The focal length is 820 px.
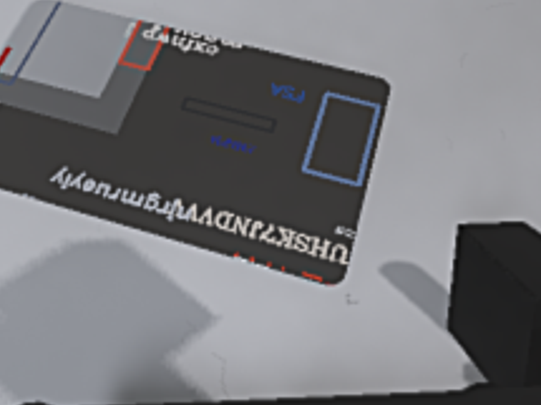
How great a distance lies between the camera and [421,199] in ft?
0.560

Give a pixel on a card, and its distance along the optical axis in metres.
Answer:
(177, 137), 0.172 metres

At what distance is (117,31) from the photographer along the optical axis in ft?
0.615

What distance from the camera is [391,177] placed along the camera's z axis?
173 mm

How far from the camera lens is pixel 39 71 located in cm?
17.9

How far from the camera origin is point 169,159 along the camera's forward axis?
16.9 centimetres
